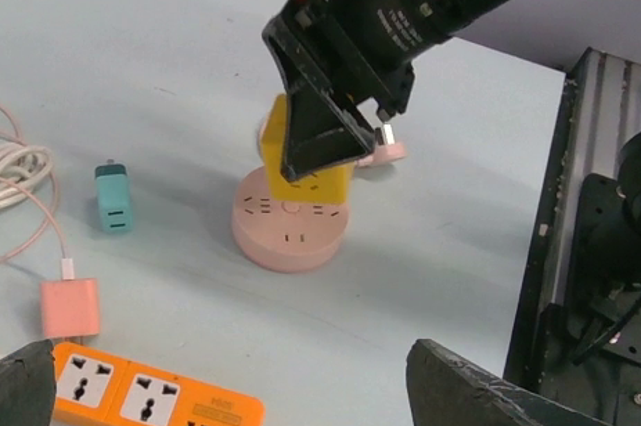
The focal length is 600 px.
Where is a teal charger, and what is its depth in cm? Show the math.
Pixel: (112, 184)
Opposite edges: (110, 163), (117, 232)
Apparent size = sqrt((117 - 110)^2 + (232 - 163)^2) = 69 px
True size ≈ 5.8 cm
Distance = focal length * true size / apparent size = 600 * 5.8 / 69 = 50.4 cm
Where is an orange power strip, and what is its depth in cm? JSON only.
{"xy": [152, 408], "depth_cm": 41.2}
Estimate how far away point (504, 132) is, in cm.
62.7
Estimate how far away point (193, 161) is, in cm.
57.3
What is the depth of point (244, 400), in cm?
41.9
